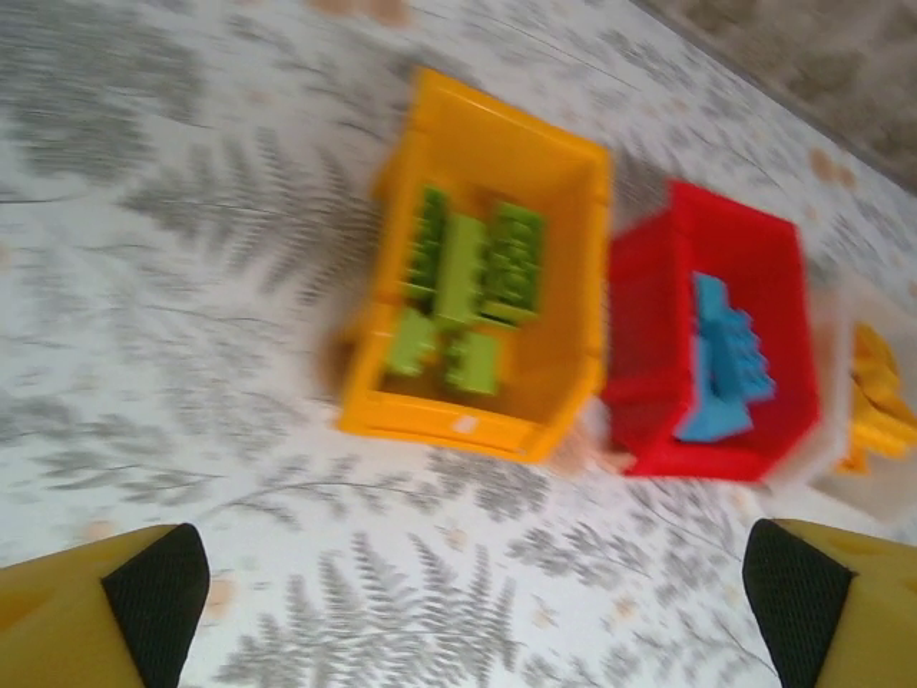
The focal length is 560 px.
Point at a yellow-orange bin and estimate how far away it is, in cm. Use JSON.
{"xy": [473, 146], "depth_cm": 31.4}
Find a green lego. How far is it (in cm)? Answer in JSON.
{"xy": [416, 336], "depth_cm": 29.3}
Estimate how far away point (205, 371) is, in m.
0.28
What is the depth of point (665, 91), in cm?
47.7
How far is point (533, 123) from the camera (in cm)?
29.9
